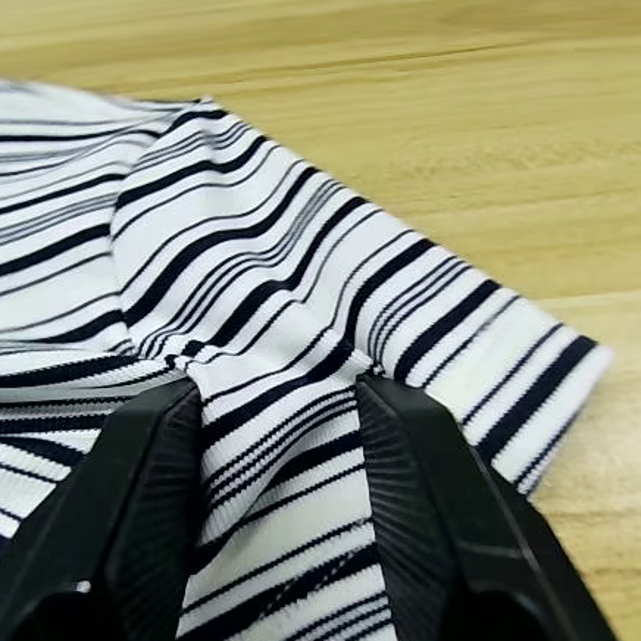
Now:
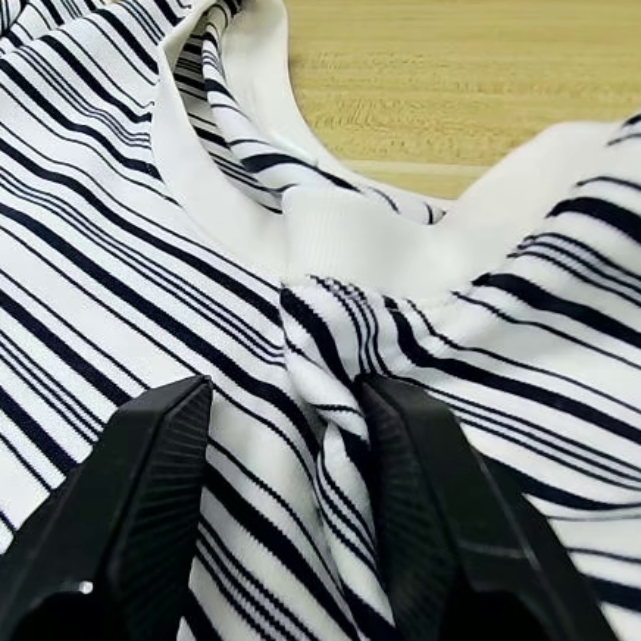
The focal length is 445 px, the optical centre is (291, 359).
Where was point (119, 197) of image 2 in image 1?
out of view
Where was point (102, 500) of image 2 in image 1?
on the gripper
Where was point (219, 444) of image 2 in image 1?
moved
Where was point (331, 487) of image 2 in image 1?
moved
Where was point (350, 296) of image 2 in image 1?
moved
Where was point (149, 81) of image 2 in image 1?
out of view
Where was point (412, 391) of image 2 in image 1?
on the gripper
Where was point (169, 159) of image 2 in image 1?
out of view
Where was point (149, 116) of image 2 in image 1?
out of view
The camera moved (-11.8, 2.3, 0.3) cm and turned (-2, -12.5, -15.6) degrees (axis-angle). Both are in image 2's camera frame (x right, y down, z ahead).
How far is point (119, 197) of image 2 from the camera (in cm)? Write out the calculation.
In image 1: out of view, so can't triangulate
Depth by eye: about 13.6 cm
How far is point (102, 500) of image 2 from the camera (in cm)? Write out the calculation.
In image 1: it moves with the camera, so can't triangulate
Depth by eye: about 6.0 cm
